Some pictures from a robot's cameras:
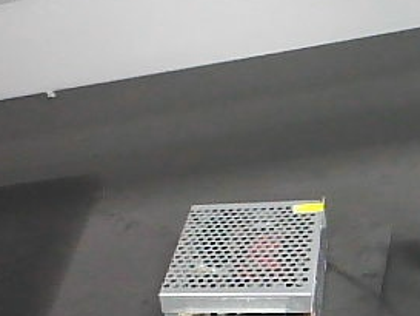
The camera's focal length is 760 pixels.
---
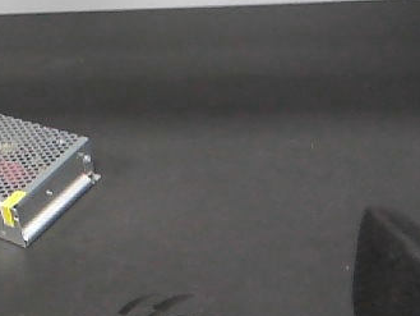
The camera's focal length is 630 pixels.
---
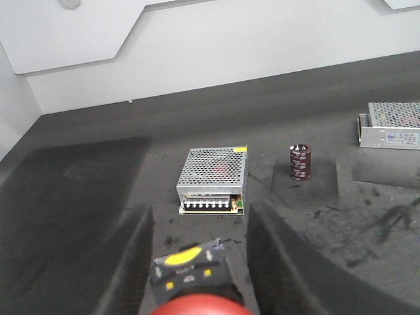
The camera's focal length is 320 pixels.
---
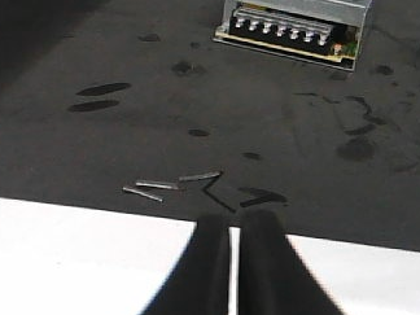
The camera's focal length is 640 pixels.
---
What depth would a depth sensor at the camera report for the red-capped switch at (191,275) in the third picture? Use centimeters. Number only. 10.1
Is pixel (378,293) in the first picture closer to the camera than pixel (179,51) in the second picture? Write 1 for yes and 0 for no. 1
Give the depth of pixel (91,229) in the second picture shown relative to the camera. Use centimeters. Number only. 49.8
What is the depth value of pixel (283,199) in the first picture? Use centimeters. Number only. 62.5
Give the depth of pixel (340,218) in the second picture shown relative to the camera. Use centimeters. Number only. 49.7
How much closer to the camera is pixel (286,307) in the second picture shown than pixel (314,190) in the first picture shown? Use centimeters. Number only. 20.1
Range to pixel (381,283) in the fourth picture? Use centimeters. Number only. 21.1
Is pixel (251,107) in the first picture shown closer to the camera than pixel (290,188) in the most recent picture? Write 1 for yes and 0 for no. 0
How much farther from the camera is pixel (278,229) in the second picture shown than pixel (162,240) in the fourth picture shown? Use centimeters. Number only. 26.7
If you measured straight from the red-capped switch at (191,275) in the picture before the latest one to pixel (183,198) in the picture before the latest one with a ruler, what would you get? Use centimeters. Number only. 37.7
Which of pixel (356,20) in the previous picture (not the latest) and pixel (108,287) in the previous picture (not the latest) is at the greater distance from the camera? pixel (356,20) in the previous picture (not the latest)
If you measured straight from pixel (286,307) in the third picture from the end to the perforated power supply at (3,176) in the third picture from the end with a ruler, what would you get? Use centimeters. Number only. 24.0
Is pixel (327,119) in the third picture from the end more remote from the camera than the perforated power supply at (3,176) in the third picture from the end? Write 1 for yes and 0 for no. 1
